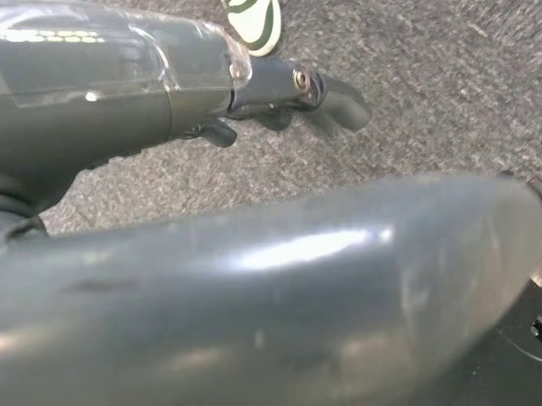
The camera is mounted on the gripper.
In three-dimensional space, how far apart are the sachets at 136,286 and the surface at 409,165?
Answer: I don't see the sachets anywhere in the frame.
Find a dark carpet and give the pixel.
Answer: 468,92
